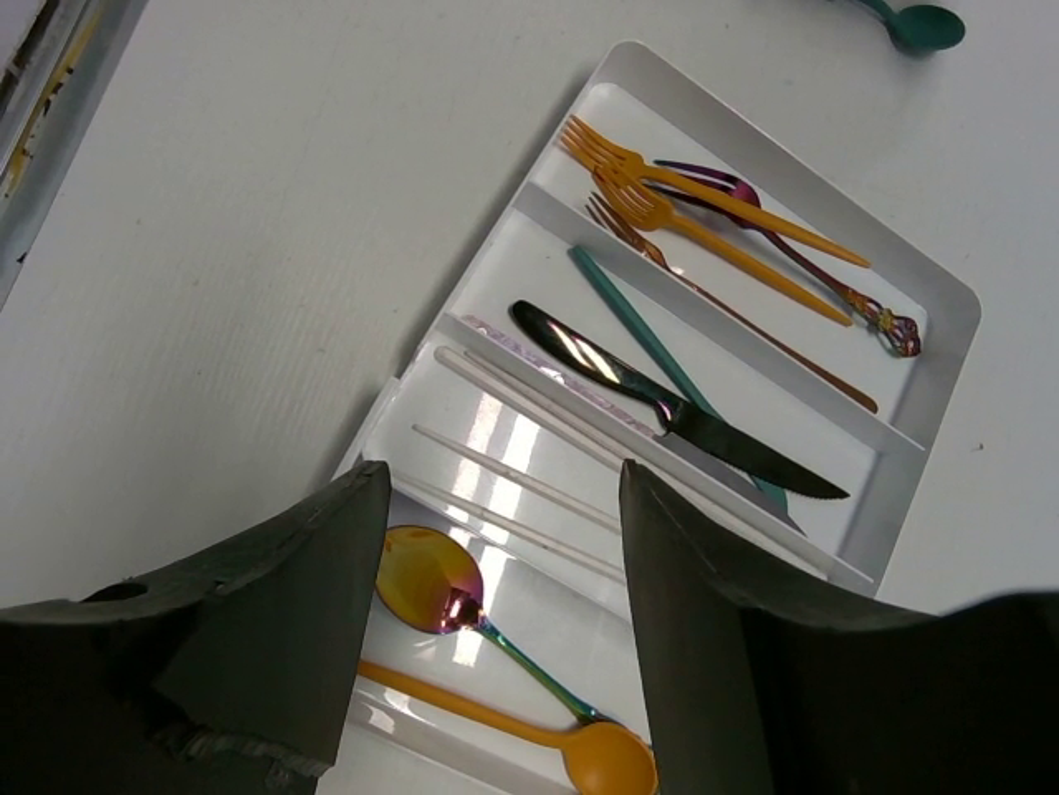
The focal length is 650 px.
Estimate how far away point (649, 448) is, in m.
0.34
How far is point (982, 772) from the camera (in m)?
0.04
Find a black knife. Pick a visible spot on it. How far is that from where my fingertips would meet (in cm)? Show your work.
Where the fingertips would meet: at (502, 479), depth: about 14.9 cm
Black knife: at (712, 434), depth: about 35.2 cm
Ahead = object depth - fingertip depth = 35.2 - 14.9 = 20.3 cm
Right of the fingertips: about 10.5 cm
Down from the fingertips: about -0.2 cm
Straight-line distance = sqrt(ahead^2 + right^2 + down^2) = sqrt(20.3^2 + 10.5^2 + (-0.2)^2) = 22.9 cm
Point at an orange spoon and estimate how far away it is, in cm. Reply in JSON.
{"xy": [608, 761], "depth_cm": 31.1}
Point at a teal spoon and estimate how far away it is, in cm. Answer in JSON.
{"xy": [920, 28], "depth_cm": 42.2}
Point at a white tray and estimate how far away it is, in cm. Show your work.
Pixel: (637, 100)
Edge pixels: (481, 249), (900, 525)
Apparent size = sqrt((900 - 481)^2 + (525 - 249)^2) = 502 px
Physical size: about 26.9 cm
Distance from the camera = focal length * physical size / apparent size = 650 * 26.9 / 502 = 34.8 cm
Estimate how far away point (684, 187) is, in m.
0.35
